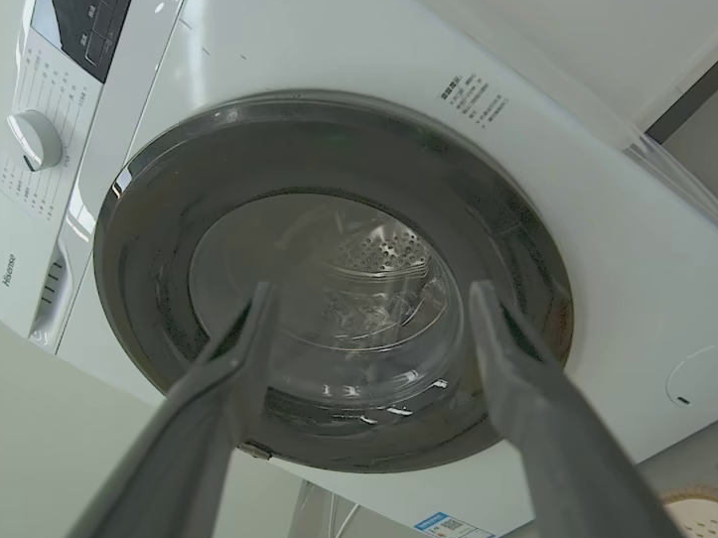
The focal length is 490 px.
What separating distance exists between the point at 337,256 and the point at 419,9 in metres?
0.282

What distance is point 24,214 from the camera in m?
0.528

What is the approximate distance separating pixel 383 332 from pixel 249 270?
0.181 metres

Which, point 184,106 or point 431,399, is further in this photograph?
point 431,399

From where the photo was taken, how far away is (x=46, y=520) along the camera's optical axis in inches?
41.95

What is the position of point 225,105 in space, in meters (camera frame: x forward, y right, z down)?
(0.410, -0.112, -0.136)

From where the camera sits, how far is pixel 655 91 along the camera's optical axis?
89.6 cm

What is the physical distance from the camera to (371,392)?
636 mm

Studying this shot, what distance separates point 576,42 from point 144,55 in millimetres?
768

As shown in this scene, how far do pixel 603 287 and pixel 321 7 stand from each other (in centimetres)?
35.2

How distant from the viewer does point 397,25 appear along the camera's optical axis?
35.9 centimetres

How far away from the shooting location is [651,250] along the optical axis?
1.440 ft

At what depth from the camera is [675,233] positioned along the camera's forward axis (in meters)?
0.425

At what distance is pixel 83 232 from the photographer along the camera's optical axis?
0.524m

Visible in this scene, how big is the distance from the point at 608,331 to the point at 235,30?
44.5cm

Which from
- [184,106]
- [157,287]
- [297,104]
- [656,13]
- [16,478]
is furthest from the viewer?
[16,478]

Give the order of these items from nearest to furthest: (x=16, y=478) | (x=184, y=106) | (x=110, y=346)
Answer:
(x=184, y=106)
(x=110, y=346)
(x=16, y=478)

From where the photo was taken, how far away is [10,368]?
1215 millimetres

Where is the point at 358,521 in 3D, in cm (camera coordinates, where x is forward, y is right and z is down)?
(126.0, -0.5, 65.1)

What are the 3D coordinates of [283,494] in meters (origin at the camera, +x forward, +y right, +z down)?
(1.474, -0.229, 0.679)

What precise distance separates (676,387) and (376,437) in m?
0.348

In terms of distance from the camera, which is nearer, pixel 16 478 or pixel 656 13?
pixel 656 13

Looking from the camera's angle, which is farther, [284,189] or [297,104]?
[284,189]
